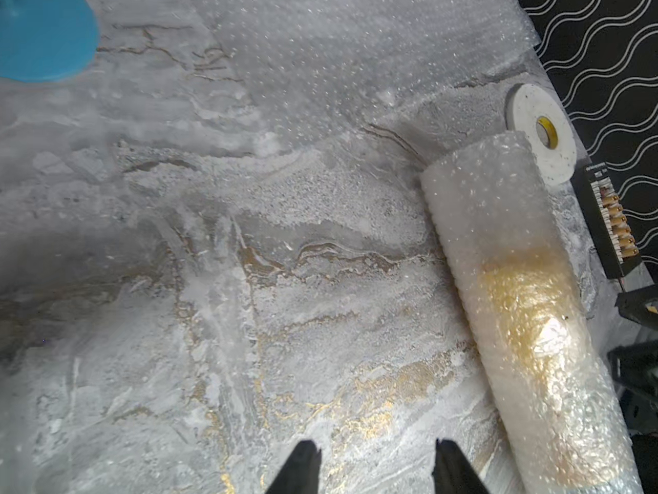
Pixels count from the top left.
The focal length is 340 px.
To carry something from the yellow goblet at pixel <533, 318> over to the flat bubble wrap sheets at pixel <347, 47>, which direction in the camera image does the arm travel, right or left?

left

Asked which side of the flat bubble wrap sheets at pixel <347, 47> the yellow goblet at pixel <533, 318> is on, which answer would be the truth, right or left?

right

